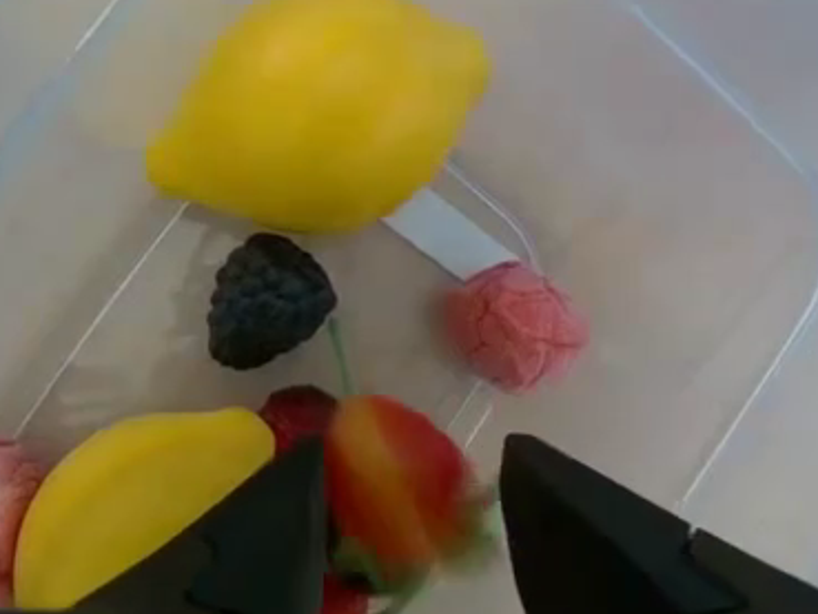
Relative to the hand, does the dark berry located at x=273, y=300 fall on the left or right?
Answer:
left
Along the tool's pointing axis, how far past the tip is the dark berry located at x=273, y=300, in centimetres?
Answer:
3.5
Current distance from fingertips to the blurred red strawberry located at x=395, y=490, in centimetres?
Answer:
0.5
